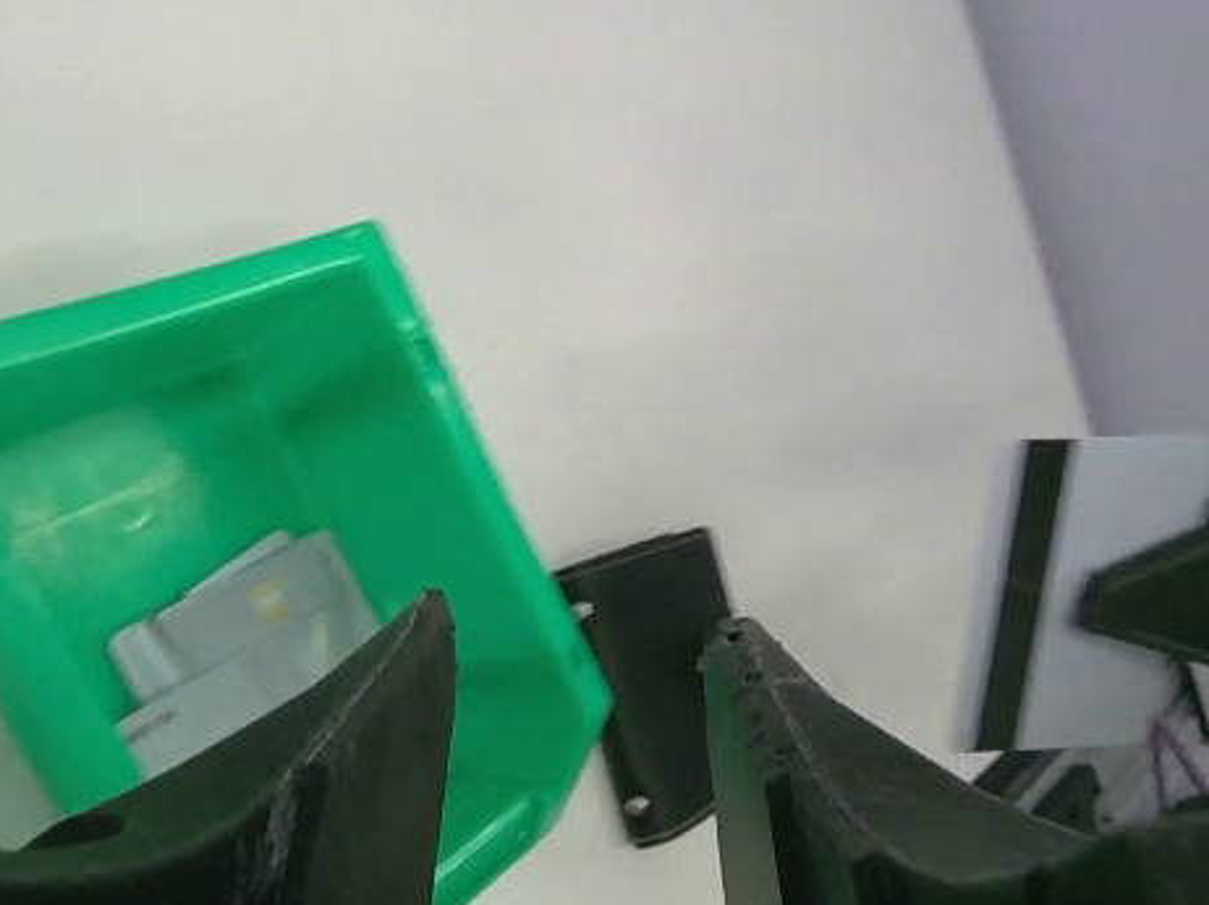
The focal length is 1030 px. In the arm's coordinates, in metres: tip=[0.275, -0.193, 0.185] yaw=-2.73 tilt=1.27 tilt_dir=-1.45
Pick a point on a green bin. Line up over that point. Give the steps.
Green bin: at (85, 456)
Going straight down, the gripper lands at: (172, 712)
Error right in the picture ~ -0.031 m
Error up in the picture ~ 0.065 m
Picture right, in the arm's axes = (cos(yaw), sin(yaw)) = (cos(-2.73), sin(-2.73)) = (-0.916, -0.400)
Picture up, in the arm's axes = (-sin(yaw), cos(yaw)) = (0.400, -0.916)
Move = error right * picture right + error up * picture up = -0.031 * (-0.916, -0.400) + 0.065 * (0.400, -0.916) = (0.054, -0.047) m
Goal = tip + move = (0.275, -0.193) + (0.054, -0.047) = (0.329, -0.240) m
Distance to move = sqrt(0.054**2 + (-0.047)**2) = 0.072 m
Lined up to begin with (within 0.02 m)? 0.072 >= 0.02, so no
